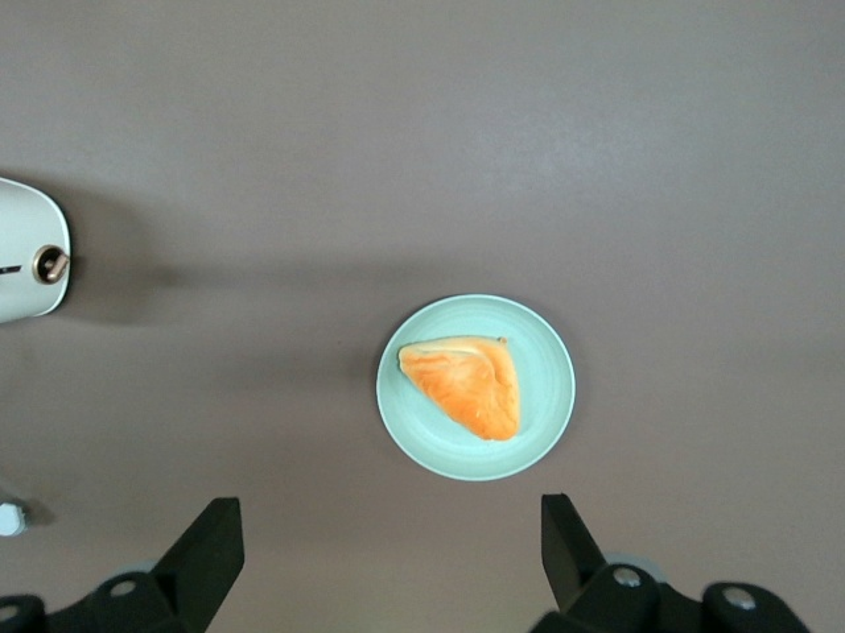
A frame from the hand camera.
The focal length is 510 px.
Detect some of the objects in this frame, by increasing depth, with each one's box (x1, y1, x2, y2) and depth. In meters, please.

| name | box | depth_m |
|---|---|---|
| white toaster | [0, 178, 70, 323] | 0.473 |
| bread slice | [399, 336, 520, 440] | 0.486 |
| light blue plate | [376, 294, 576, 481] | 0.538 |

